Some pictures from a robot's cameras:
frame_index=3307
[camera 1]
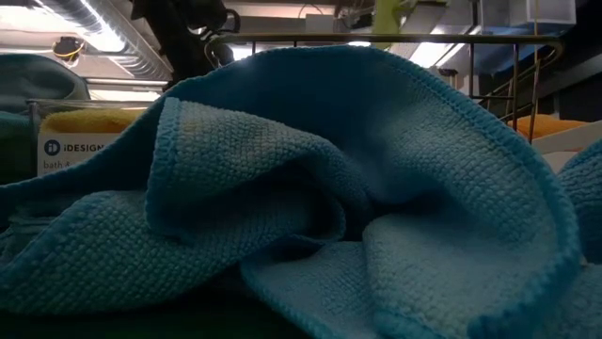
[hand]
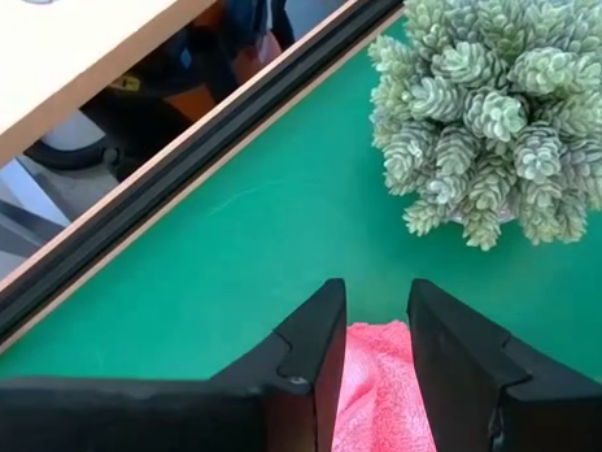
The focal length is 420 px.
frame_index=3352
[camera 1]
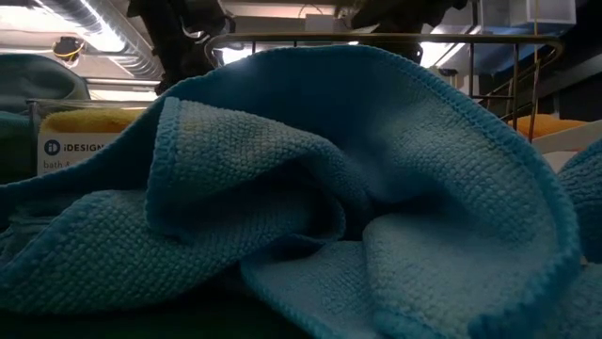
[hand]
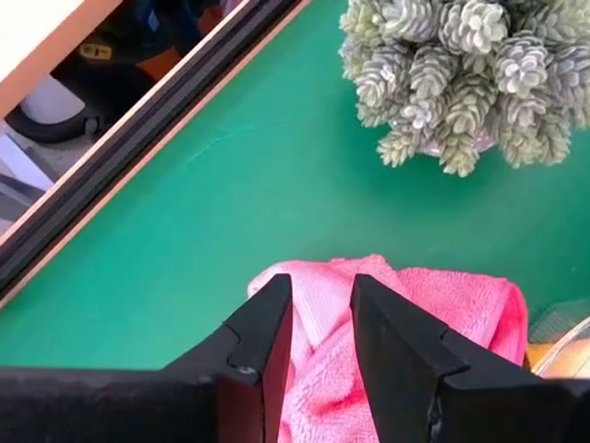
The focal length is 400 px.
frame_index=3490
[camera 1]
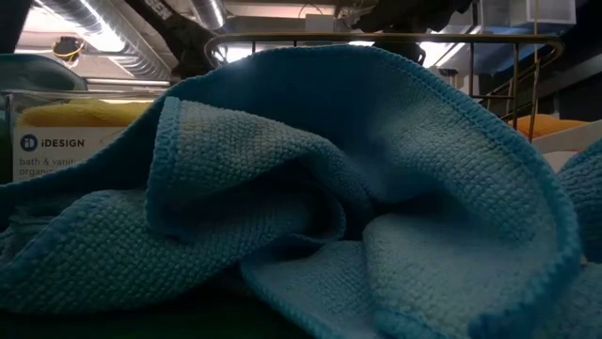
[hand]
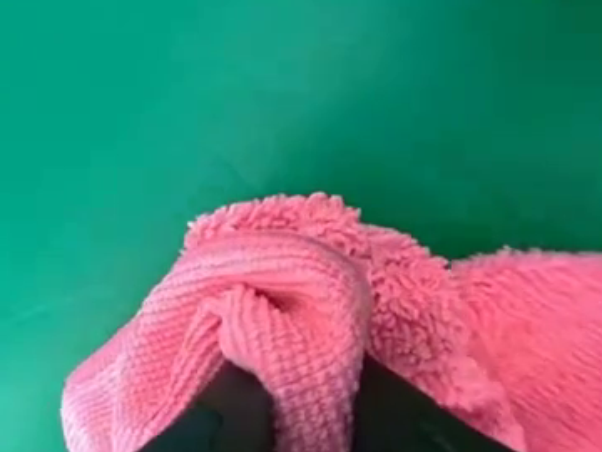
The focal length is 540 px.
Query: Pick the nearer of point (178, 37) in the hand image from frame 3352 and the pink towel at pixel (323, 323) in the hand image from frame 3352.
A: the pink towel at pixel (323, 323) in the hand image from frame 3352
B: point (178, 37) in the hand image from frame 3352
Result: A
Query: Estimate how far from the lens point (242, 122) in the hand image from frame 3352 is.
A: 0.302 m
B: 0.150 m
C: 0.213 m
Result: A
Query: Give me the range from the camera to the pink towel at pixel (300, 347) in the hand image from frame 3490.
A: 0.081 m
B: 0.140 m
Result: A
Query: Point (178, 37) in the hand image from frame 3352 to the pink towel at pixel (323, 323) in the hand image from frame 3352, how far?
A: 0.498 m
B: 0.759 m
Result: B
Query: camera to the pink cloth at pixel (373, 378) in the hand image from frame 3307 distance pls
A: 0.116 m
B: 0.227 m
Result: B
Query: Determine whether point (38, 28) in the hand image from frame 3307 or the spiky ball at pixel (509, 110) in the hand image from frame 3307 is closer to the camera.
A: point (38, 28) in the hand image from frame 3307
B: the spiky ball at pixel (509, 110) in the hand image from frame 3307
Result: B
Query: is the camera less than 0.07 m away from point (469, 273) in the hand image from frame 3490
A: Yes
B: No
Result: B
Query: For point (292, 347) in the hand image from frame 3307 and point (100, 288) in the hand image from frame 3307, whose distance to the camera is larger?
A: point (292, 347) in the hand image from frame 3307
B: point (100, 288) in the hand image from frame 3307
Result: B
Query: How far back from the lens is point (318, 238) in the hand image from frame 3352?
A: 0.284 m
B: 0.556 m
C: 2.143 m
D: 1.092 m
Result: A
